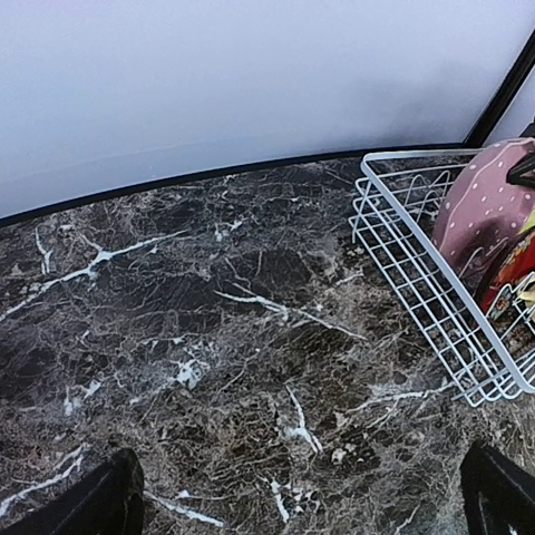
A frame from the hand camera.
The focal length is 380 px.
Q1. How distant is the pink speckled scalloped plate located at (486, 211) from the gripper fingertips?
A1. 38.7 centimetres

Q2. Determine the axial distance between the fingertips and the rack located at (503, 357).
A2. 18.0 centimetres

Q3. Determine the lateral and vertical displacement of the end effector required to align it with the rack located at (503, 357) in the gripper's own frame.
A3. 18.1 centimetres right / 10.6 centimetres down

